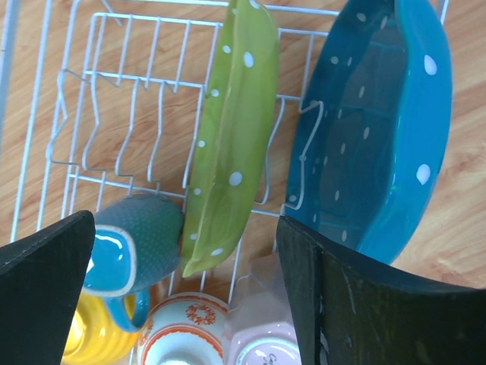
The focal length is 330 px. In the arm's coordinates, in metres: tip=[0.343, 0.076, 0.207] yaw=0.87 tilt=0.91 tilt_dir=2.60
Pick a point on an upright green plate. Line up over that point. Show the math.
Upright green plate: at (231, 145)
Where the gripper would land: (230, 201)
Error right in the picture ~ 0.023 m
Error up in the picture ~ 0.032 m
Picture right, in the arm's axes = (cos(yaw), sin(yaw)) = (cos(0.87), sin(0.87)) = (0.645, 0.764)
Picture up, in the arm's axes = (-sin(yaw), cos(yaw)) = (-0.764, 0.645)
Move = error right * picture right + error up * picture up = 0.023 * (0.645, 0.764) + 0.032 * (-0.764, 0.645) = (-0.010, 0.038) m
New position = tip + move = (0.343, 0.076) + (-0.010, 0.038) = (0.333, 0.114) m
Length of the move = sqrt((-0.010)**2 + 0.038**2) = 0.039 m
Already lined up (within 0.02 m)? 0.039 >= 0.02, so no
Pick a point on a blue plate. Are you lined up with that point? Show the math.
Blue plate: at (372, 129)
Where the gripper would land: (230, 201)
Error right in the picture ~ 0.095 m
Error up in the picture ~ 0.044 m
Picture right, in the arm's axes = (cos(yaw), sin(yaw)) = (cos(0.87), sin(0.87)) = (0.645, 0.764)
Picture up, in the arm's axes = (-sin(yaw), cos(yaw)) = (-0.764, 0.645)
Move = error right * picture right + error up * picture up = 0.095 * (0.645, 0.764) + 0.044 * (-0.764, 0.645) = (0.028, 0.101) m
New position = tip + move = (0.343, 0.076) + (0.028, 0.101) = (0.371, 0.177) m
Length of the move = sqrt(0.028**2 + 0.101**2) = 0.105 m
Lined up (within 0.02 m)? 0.105 >= 0.02, so no
